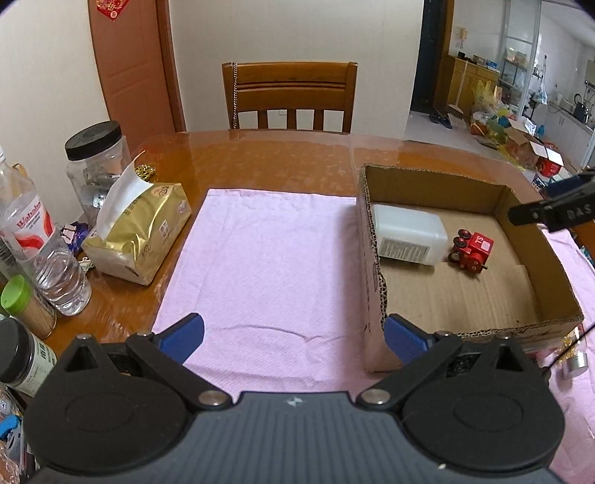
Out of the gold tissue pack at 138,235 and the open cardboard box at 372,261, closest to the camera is the open cardboard box.
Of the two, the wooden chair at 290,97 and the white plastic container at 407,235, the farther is the wooden chair.
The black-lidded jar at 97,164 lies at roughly 28.7 cm from the camera.
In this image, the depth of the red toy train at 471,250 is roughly 27.7 cm.
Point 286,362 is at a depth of 23.8 cm.
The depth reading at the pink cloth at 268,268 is 31.1 cm.
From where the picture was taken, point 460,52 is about 247.1 cm away.
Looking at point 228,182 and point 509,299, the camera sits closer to point 509,299.
